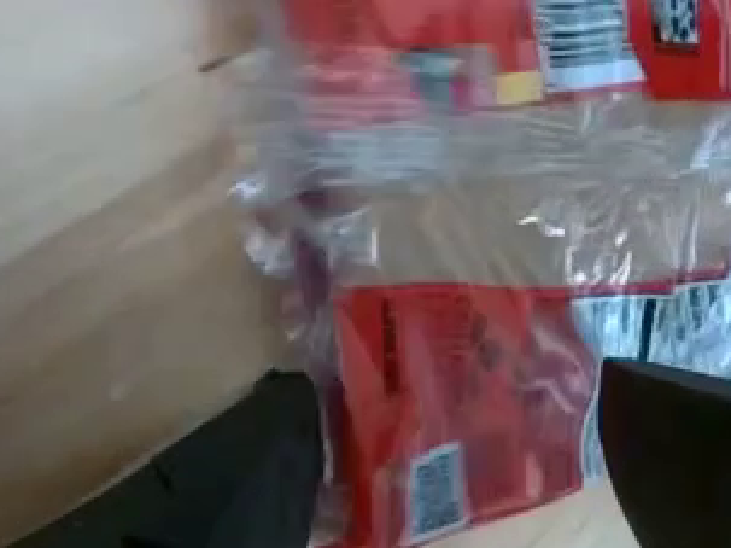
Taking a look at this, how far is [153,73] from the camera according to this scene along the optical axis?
0.338ft

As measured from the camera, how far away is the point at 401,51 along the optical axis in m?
0.12

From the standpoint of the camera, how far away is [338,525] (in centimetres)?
11.3

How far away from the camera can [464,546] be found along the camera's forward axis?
13.9cm

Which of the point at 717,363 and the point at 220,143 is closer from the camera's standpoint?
the point at 220,143

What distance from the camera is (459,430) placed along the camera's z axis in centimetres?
12.2

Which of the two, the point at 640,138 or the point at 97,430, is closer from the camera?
the point at 97,430

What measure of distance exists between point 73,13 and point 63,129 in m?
0.01

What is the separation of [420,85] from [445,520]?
6.7 centimetres

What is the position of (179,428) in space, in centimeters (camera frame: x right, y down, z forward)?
(-2.4, 2.0, 10.4)

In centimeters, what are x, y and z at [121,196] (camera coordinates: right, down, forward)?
(-3.1, -1.0, 10.0)

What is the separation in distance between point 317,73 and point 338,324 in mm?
37

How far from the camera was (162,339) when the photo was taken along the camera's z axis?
0.10 m

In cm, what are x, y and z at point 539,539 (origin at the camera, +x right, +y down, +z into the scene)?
(3.4, 5.2, 15.3)

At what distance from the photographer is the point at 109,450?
0.319 ft

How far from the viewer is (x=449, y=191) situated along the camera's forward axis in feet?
0.41

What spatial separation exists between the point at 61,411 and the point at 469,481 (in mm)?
62

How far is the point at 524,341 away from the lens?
0.13 m

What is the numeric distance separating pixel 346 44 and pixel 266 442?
0.06m
